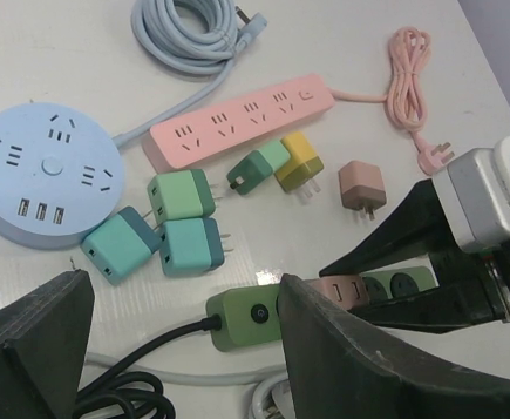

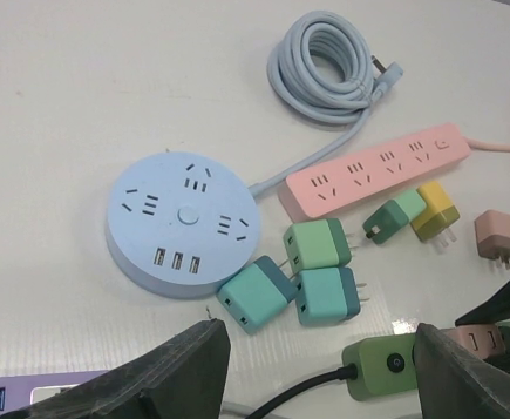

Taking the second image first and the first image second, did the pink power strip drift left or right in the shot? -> left
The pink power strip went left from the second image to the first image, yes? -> yes
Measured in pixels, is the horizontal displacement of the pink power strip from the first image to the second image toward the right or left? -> right
